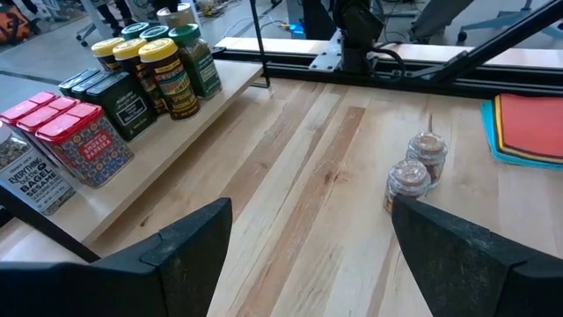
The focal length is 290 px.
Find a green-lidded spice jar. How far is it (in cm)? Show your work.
Position in the image: (194, 51)
Edge pixels: (182, 26), (213, 95)
Apparent span = sqrt((213 - 182)^2 + (95 - 26)^2) = 76 px
Real span: about 10.9 cm
Distance from the camera = focal length * real span / apparent span = 290 * 10.9 / 76 = 41.6 cm
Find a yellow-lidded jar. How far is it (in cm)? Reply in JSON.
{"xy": [102, 48], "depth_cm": 40.6}
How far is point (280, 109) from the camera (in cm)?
49.5
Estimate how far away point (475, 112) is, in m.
0.411
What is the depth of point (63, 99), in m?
0.363
